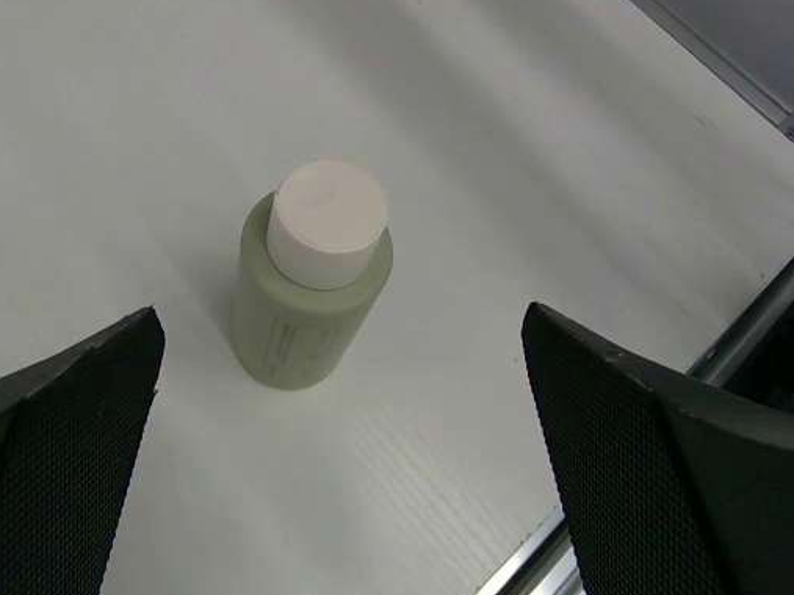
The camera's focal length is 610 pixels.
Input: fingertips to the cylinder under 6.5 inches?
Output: yes
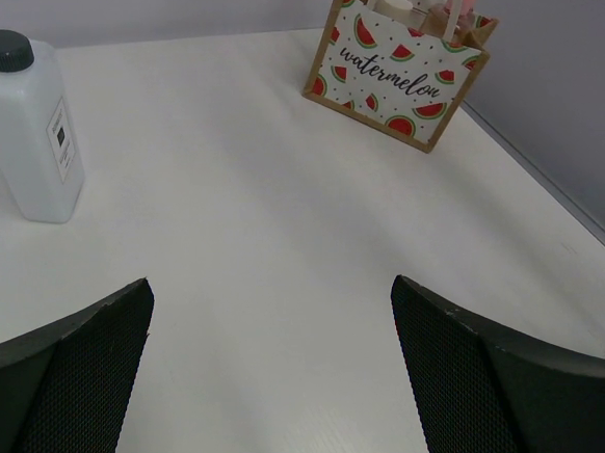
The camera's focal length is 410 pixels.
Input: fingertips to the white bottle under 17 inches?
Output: yes
